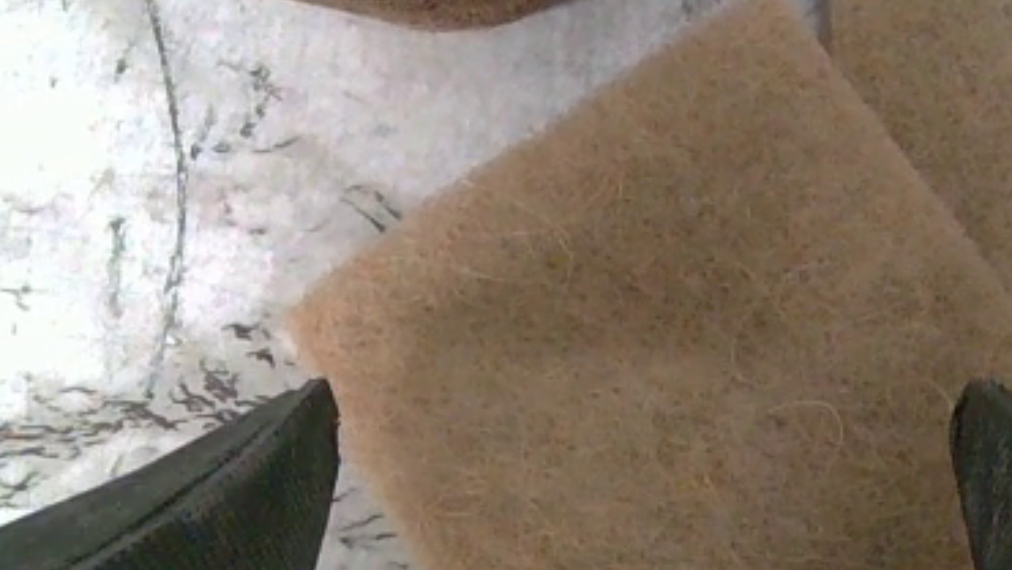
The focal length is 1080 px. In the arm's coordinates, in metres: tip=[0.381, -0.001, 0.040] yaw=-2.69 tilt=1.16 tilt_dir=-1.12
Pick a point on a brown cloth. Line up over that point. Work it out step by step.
Brown cloth: at (645, 372)
Spot straight below the gripper: (625, 436)
Error right in the picture ≈ 0.003 m
Error up in the picture ≈ 0.010 m
Picture right, in the arm's axes = (cos(yaw), sin(yaw)) = (cos(-2.69), sin(-2.69)) = (-0.900, -0.436)
Picture up, in the arm's axes = (-sin(yaw), cos(yaw)) = (0.436, -0.900)
Move = error right × picture right + error up × picture up = 0.003 × (-0.900, -0.436) + 0.010 × (0.436, -0.900) = (0.002, -0.010) m
Goal = tip + move = (0.381, -0.001) + (0.002, -0.010) = (0.383, -0.011) m
Length of the move = √(0.002² + (-0.010)²) = 0.010 m
Lined up already (within 0.02 m)? 0.010 < 0.02, so yes
